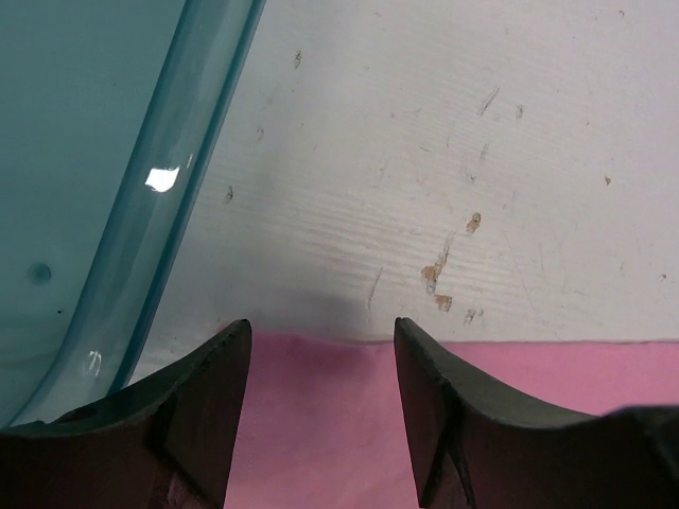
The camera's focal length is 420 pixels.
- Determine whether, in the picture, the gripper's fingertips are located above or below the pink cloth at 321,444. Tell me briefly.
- In the picture, the gripper's fingertips are above the pink cloth at 321,444.
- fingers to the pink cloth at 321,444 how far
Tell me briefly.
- Measured from the fingertips, the pink cloth at 321,444 is 65 mm away.
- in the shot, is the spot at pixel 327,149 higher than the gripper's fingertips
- Yes.
